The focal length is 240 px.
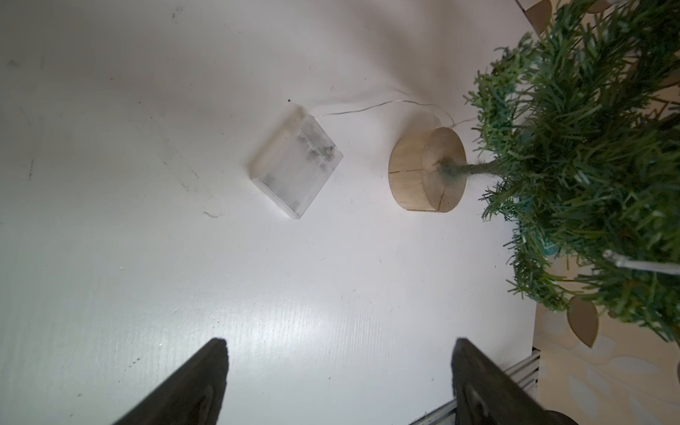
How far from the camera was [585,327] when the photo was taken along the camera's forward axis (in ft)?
1.939

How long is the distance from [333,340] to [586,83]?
297 millimetres

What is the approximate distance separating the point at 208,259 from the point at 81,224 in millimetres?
77

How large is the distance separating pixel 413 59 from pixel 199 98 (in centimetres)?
26.5

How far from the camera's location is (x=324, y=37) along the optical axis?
245mm

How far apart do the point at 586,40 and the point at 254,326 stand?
0.320 meters

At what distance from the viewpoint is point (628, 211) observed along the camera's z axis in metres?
0.142

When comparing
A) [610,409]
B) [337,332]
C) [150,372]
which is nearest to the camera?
[150,372]

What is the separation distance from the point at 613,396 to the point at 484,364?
812 mm

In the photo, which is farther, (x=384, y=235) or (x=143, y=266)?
(x=384, y=235)

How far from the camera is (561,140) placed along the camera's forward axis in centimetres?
18.2

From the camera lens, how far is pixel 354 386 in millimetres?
288

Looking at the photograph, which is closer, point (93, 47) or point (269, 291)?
point (93, 47)

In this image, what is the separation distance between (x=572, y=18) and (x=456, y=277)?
1.079 ft

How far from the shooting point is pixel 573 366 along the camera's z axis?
23.65 inches

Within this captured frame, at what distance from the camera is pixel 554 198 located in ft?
0.633

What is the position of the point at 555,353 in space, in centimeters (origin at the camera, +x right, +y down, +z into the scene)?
(56.0, 34.2, 62.9)

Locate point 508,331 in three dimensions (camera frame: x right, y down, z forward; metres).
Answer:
(0.365, 0.242, 0.525)

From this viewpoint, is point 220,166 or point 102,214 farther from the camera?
point 220,166

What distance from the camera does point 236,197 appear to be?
0.675 feet

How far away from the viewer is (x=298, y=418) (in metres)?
0.248

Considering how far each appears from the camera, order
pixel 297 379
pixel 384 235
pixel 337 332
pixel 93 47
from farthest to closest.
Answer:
pixel 384 235 → pixel 337 332 → pixel 297 379 → pixel 93 47

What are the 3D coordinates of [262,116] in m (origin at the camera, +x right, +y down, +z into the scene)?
(-0.068, -0.079, 0.215)
